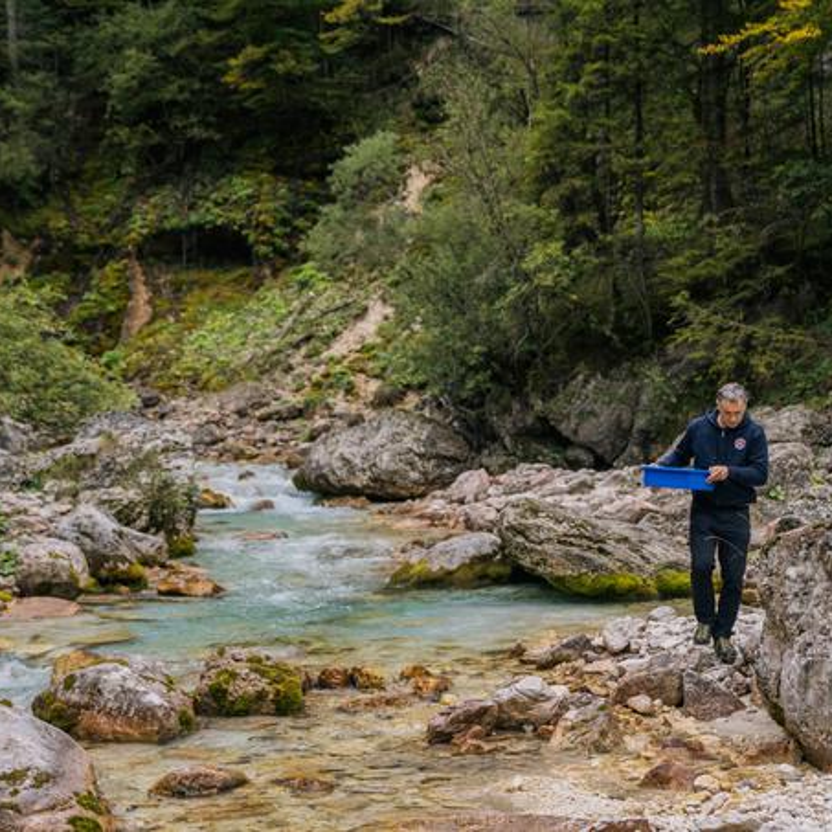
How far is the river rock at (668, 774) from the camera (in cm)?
521.9
